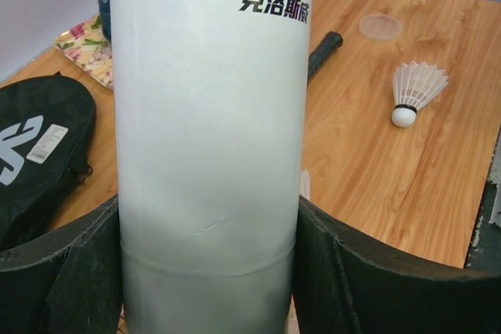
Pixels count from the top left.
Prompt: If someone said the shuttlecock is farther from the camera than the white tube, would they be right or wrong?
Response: Right.

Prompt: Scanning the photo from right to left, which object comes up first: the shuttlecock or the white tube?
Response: The shuttlecock.

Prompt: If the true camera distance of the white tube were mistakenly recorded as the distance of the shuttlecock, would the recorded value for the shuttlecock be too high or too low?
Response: Too low.

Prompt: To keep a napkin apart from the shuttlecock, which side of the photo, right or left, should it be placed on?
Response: Left.

